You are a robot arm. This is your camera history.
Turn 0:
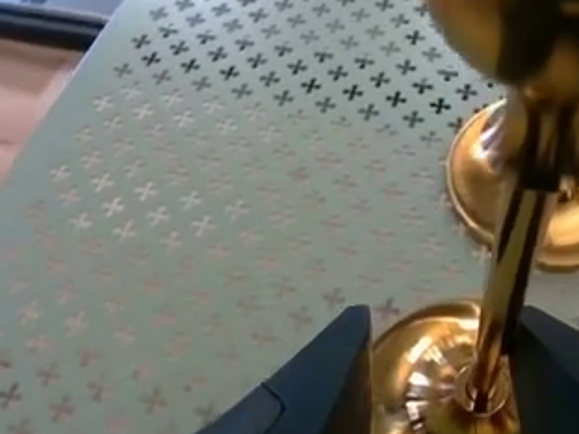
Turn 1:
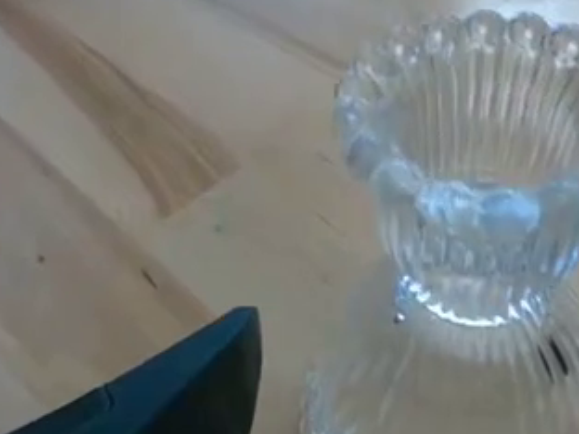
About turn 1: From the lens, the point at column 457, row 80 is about 12 cm away.
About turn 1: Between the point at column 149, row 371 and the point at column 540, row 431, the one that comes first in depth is the point at column 149, row 371.
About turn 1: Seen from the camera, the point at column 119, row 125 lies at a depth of 22 cm.
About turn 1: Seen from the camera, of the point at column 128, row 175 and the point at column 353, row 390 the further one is the point at column 128, row 175.
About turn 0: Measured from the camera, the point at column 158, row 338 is 18 cm away.
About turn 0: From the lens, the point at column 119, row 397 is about 18 cm away.
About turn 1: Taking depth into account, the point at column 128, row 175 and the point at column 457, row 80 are 12 cm apart.
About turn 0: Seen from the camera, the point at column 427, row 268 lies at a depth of 18 cm.
